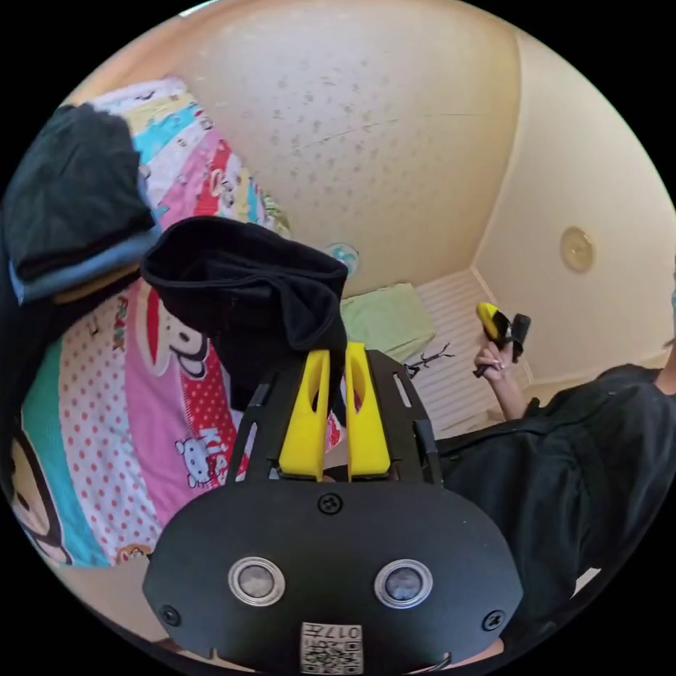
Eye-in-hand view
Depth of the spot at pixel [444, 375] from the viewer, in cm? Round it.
240 centimetres from the camera.
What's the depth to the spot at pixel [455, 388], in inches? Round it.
Approximately 92 inches.
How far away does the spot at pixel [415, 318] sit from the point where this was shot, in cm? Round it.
Estimated at 235 centimetres.
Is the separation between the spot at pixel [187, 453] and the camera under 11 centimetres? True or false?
false
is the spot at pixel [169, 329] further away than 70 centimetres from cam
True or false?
false
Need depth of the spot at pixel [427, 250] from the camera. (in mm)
2088 millimetres or so.
